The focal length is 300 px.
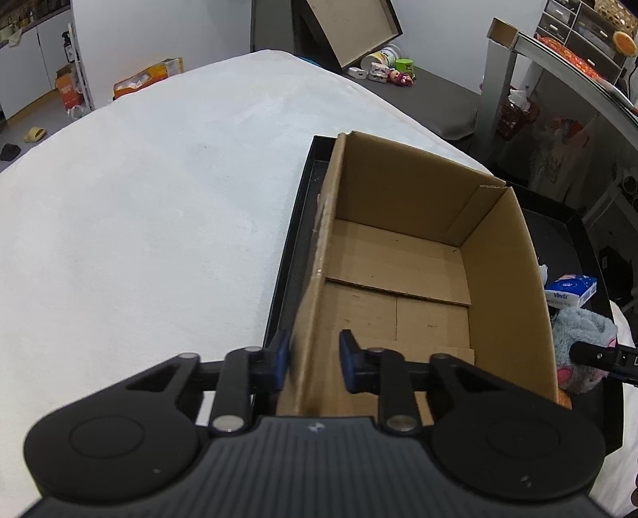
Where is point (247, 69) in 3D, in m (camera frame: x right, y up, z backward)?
(-0.135, 0.397, -0.495)

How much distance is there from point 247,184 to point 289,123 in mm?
144

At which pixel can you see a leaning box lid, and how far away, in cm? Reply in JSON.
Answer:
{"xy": [351, 28], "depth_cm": 57.3}

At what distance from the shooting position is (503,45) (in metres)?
0.27

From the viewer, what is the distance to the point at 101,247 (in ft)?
0.82

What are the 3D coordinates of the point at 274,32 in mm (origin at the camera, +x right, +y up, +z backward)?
(-205, 1176, -1148)

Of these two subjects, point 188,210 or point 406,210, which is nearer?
point 406,210

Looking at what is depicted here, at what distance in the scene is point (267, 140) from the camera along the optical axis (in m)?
0.36

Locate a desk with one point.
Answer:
(558, 67)

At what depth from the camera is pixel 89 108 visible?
3.204ft

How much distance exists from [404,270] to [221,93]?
1.393 ft

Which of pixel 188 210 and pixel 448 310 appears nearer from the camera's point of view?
pixel 448 310

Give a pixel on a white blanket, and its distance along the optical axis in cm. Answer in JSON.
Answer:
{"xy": [139, 219], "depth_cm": 27.2}

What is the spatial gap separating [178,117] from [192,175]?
16.1cm

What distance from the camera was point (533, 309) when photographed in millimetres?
158

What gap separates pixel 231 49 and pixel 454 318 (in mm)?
1673

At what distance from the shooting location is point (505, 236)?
0.678 ft

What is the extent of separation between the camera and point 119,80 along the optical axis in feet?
3.12

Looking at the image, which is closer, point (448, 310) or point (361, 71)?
point (448, 310)

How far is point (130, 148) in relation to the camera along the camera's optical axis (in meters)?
0.34
